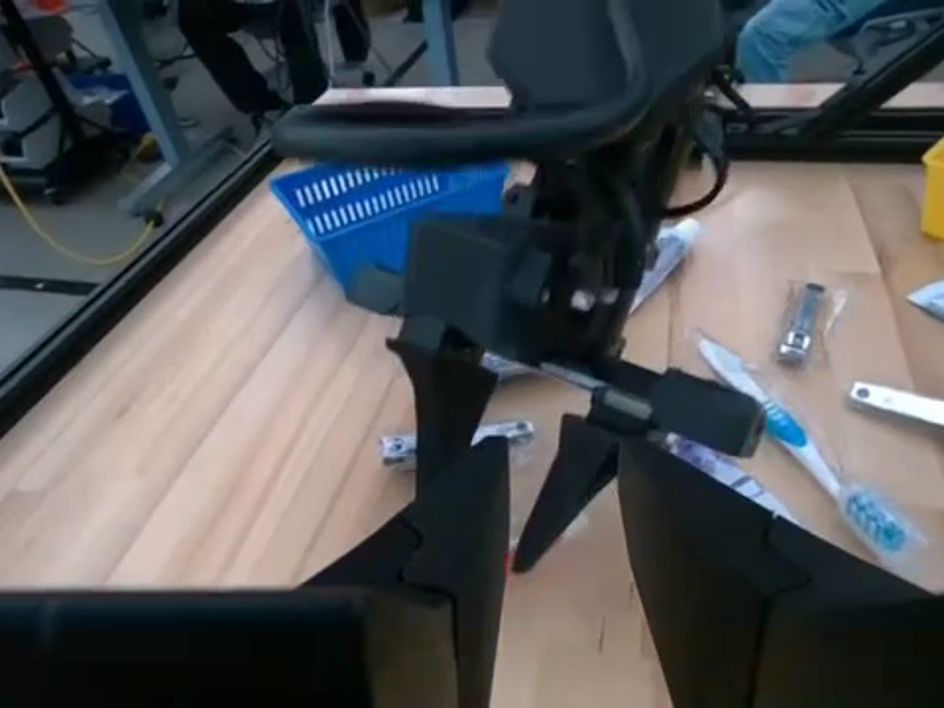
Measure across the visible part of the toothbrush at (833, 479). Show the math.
Real size ≈ 15.3 cm
Edge pixels: (699, 345), (906, 552)
Apparent size = √((906 − 699)² + (552 − 345)²) = 293 px
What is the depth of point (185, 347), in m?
0.430
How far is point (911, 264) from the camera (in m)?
0.428
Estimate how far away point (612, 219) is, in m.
0.224
